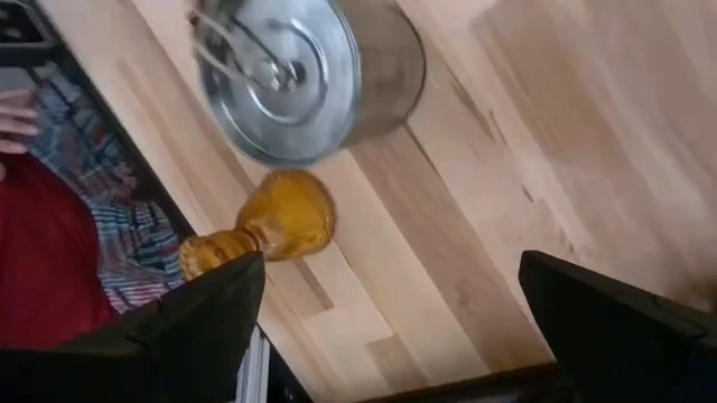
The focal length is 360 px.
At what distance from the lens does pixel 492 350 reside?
24.5 cm

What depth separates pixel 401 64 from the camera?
0.555 feet

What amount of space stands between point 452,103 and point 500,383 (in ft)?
0.617

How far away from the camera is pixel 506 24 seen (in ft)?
0.584

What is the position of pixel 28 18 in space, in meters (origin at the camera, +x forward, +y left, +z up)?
(0.312, 0.292, 0.159)

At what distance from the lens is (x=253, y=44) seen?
0.441 ft

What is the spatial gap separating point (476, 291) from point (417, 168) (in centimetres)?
8.9

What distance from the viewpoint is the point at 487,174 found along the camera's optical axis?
8.13 inches

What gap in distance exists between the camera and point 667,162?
170mm

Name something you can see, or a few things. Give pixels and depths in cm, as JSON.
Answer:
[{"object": "amber holder", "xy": [263, 228], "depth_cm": 22.7}]

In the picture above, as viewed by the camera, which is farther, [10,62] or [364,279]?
[10,62]

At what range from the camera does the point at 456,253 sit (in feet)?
0.759

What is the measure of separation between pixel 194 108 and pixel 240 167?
59 millimetres

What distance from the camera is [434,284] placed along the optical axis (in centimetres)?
24.6

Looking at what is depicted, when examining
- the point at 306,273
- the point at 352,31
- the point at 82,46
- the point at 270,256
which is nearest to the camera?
the point at 352,31

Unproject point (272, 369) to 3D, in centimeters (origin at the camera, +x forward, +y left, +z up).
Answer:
(34.3, 8.9, -15.9)

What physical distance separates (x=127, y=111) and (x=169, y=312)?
0.323 m

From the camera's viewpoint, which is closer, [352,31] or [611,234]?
[352,31]
